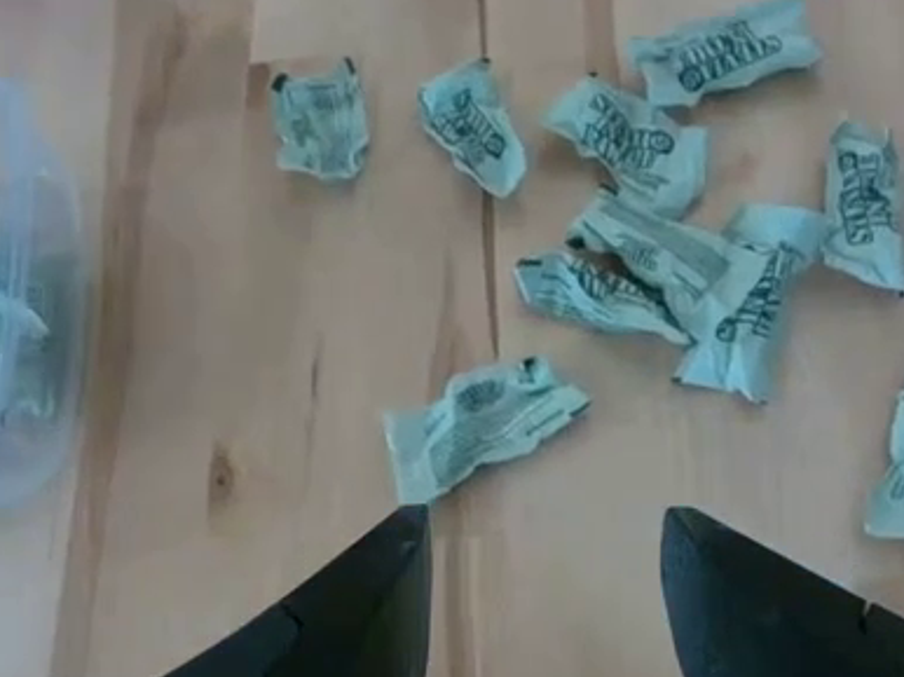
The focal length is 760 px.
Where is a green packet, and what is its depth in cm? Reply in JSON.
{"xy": [720, 52], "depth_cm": 23.3}
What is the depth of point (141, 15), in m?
0.289
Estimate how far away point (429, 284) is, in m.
0.232
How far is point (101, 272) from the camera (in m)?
0.253
